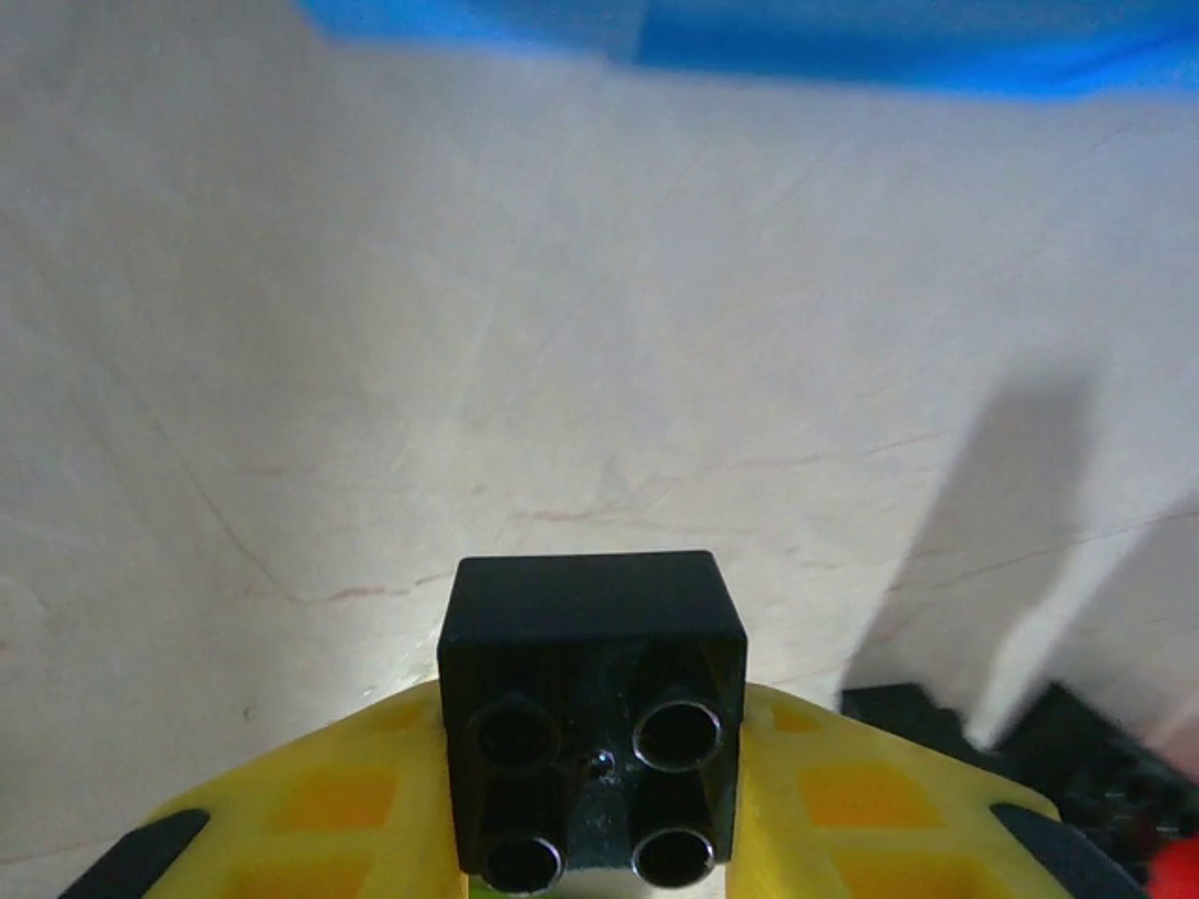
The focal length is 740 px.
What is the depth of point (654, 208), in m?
0.136
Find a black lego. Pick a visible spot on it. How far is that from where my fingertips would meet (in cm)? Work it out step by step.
Where the fingertips would meet: pixel (595, 730), depth ~ 9.3 cm
Black lego: pixel (591, 712), depth ~ 8.0 cm
Ahead = object depth - fingertip depth = 8.0 - 9.3 = -1.3 cm
Right of the fingertips ~ -0.1 cm
Down from the fingertips ~ -0.7 cm
Straight-line distance = sqrt(ahead**2 + right**2 + down**2) = sqrt((-1.3)**2 + (-0.1)**2 + (-0.7)**2) = 1.5 cm
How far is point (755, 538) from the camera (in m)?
0.153
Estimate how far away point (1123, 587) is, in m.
0.163
